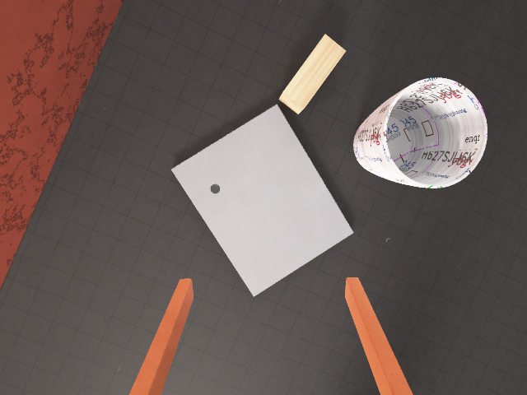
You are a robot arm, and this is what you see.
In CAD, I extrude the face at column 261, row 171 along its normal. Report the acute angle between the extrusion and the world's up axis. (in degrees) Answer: 0
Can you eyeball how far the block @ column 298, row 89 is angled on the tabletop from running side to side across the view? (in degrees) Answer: 54
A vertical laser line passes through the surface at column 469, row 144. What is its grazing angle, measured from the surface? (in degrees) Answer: 3
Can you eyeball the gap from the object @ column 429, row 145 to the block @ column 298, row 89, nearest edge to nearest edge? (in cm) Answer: 4
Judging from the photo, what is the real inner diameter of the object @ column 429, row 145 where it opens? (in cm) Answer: 7
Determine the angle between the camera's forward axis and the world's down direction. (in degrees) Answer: 6
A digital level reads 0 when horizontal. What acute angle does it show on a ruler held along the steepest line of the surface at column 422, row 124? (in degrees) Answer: 81
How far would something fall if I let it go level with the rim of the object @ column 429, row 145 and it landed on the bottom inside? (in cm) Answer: 8
